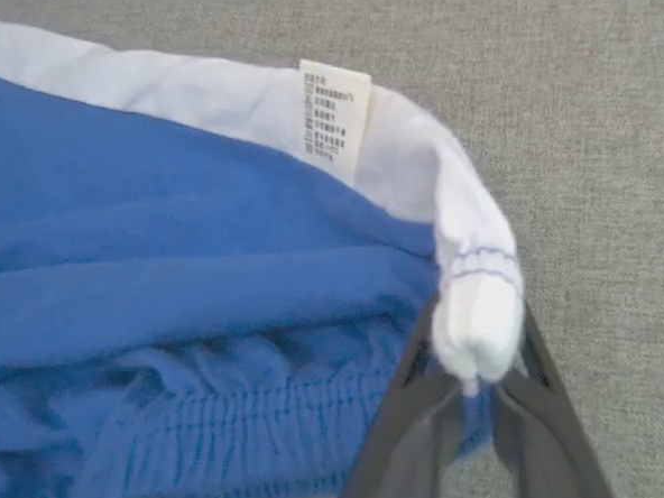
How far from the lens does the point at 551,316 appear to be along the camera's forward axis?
4.98 inches

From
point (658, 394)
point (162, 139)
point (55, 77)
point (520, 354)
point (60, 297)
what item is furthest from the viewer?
point (55, 77)

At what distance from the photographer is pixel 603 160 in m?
0.133

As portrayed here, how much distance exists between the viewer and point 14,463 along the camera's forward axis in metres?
0.150

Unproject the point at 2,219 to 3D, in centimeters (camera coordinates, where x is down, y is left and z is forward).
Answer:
(-0.9, 9.8, 19.2)

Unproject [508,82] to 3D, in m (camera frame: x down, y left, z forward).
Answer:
(-0.047, -0.050, 0.152)

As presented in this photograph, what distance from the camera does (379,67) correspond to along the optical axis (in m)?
0.170

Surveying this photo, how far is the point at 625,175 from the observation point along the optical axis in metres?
0.130

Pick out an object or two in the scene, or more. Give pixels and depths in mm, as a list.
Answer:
- gathered hem [208, 411]: 128 mm

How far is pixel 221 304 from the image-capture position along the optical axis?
5.28 inches

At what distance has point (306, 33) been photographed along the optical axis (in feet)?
0.609

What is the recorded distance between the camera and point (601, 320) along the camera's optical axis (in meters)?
0.122

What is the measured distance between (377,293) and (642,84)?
91 millimetres

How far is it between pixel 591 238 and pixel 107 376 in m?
0.121

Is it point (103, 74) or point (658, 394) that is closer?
point (658, 394)

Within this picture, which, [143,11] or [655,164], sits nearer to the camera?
[655,164]

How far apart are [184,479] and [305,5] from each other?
147 mm

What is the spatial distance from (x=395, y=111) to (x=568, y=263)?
0.056 metres
